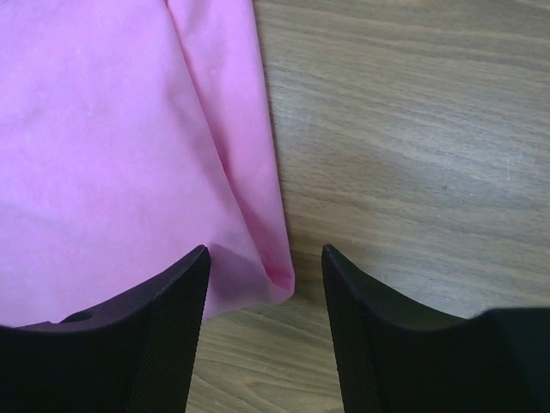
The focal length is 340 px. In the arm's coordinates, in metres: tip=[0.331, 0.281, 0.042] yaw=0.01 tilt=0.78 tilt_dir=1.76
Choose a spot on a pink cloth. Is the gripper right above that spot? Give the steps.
Pink cloth: pixel (138, 159)
Spot straight below the gripper: (271, 244)
Error right in the picture ≈ -0.067 m
Error up in the picture ≈ 0.043 m
Picture right, in the arm's axes = (cos(yaw), sin(yaw)) = (cos(0.01), sin(0.01)) = (1.000, 0.010)
Picture up, in the arm's axes = (-sin(yaw), cos(yaw)) = (-0.010, 1.000)
Move = error right * picture right + error up * picture up = -0.067 * (1.000, 0.010) + 0.043 * (-0.010, 1.000) = (-0.067, 0.042) m
Target = tip + move = (0.331, 0.281) + (-0.067, 0.042) = (0.264, 0.323) m
Distance to move = sqrt((-0.067)^2 + 0.042^2) = 0.079 m
Lined up (within 0.02 m)? 0.079 >= 0.02, so no
